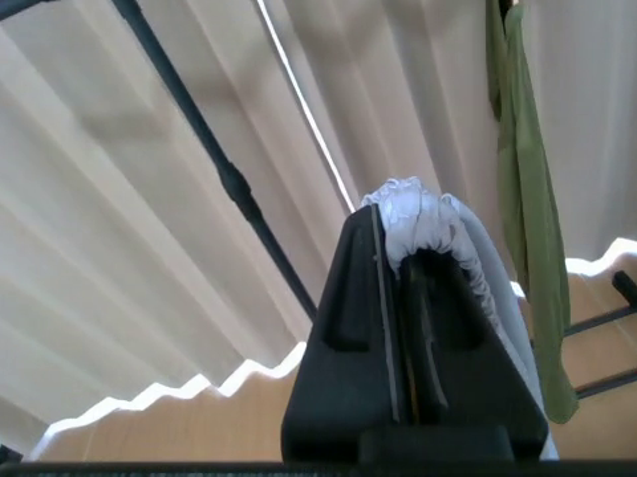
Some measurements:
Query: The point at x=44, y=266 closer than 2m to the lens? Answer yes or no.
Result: yes
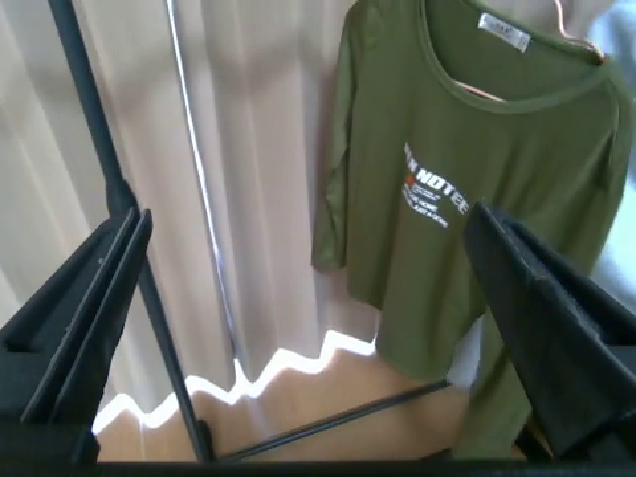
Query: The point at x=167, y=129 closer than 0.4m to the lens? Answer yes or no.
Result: no
